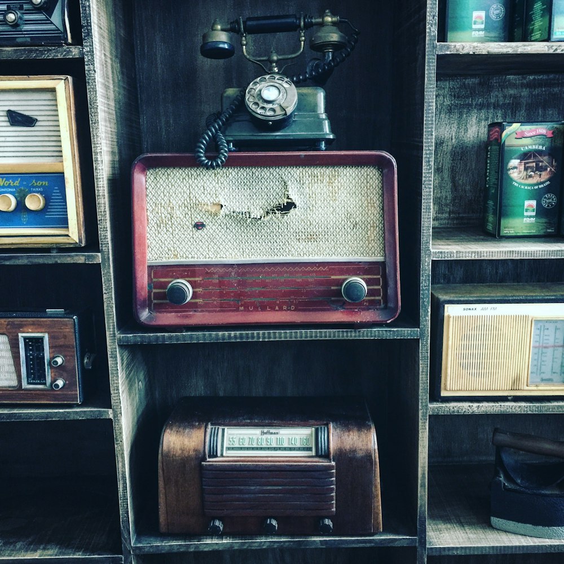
**Question:** is the vintage rotary telephone thinner than 0.4 m across
**Answer:** Yes.

**Question:** The wooden shelf board @ (264, 333): how long?
**Answer:** 0.47 m.

**Question:** depth from camera for the wooden shelf board @ (264, 333)
**Answer:** 1.36 m.

